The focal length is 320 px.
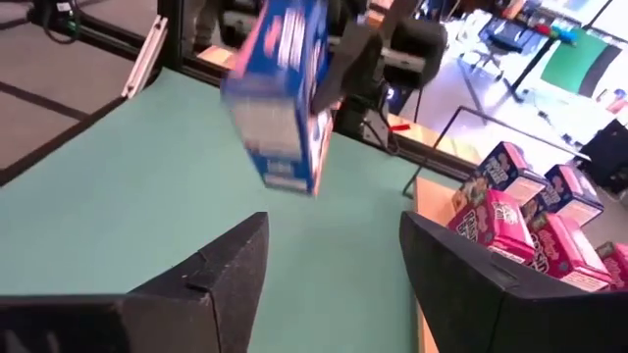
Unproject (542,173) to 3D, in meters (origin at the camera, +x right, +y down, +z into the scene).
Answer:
(0.289, -0.001, 0.399)

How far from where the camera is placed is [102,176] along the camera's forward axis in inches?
15.79

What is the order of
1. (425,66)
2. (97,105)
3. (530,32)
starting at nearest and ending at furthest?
(425,66) → (97,105) → (530,32)

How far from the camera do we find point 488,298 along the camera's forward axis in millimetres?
65

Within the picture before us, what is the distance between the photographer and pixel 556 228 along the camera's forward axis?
1.046 ft

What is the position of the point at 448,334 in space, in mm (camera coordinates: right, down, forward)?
(34, 41, 80)

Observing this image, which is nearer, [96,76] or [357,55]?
[357,55]

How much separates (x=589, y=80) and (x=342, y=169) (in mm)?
4172

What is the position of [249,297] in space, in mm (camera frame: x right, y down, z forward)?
(-16, 32, 82)

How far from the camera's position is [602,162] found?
2734 millimetres

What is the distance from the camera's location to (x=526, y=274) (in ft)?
0.216

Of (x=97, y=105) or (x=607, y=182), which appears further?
(x=607, y=182)

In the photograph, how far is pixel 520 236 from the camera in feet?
0.947

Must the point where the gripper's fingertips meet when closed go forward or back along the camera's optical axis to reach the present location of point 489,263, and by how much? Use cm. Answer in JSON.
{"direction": "back", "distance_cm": 3.9}

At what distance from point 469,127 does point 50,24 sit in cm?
277.6

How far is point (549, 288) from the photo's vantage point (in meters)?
0.060

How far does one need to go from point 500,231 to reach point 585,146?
11.706 feet

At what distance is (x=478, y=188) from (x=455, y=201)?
5.1 cm

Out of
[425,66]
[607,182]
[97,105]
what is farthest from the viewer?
[607,182]

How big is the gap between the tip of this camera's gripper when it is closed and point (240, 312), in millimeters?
46

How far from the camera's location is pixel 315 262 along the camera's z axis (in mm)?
404

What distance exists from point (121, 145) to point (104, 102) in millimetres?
132

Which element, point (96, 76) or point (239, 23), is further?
point (96, 76)

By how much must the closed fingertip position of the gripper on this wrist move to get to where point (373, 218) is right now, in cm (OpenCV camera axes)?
(8.2, 5.0, 38.2)

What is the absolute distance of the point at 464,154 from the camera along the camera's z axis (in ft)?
2.381

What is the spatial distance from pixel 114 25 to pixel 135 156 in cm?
38.7

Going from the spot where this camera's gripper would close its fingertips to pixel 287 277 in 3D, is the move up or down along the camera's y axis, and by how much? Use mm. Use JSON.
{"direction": "down", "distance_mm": 104}
